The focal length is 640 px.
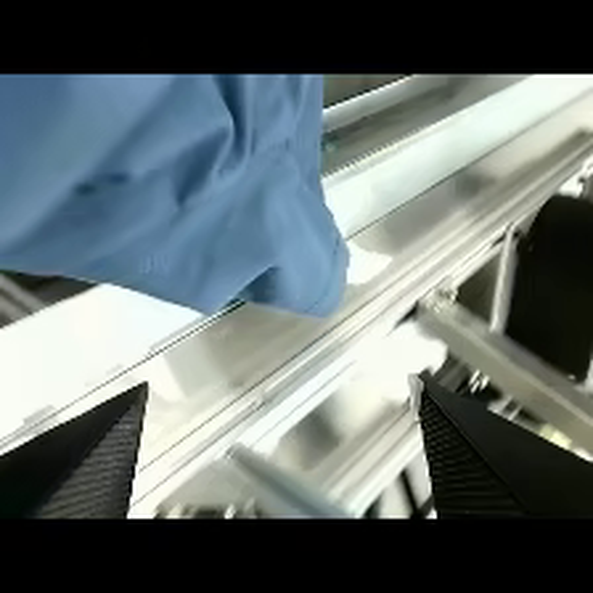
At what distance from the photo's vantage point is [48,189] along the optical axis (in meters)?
0.189

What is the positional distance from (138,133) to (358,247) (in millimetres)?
165

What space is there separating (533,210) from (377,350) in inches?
7.82

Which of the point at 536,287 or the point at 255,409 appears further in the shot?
the point at 536,287

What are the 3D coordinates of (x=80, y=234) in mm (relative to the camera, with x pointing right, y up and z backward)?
(-63, 23, -203)

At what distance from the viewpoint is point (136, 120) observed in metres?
0.201

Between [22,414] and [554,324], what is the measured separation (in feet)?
1.358

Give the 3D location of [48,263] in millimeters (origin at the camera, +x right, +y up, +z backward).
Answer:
(-72, 14, -201)

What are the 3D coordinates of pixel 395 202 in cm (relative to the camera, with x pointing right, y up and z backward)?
(6.6, 5.8, -35.4)

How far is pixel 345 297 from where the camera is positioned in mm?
348

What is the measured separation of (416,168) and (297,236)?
120 millimetres

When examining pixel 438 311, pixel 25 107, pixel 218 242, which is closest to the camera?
pixel 25 107

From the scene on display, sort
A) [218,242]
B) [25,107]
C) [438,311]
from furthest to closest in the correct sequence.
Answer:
[438,311]
[218,242]
[25,107]

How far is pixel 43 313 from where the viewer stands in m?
0.207

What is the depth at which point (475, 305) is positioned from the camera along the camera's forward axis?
0.475 meters

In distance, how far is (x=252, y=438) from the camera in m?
0.315

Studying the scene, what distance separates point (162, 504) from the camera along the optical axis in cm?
28.5

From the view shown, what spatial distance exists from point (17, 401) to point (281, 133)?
14.0 centimetres

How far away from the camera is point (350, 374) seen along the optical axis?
37.0 cm

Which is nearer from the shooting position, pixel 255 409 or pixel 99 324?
pixel 99 324

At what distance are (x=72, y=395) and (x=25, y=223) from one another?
0.069 meters

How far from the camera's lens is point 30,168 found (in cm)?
18.2
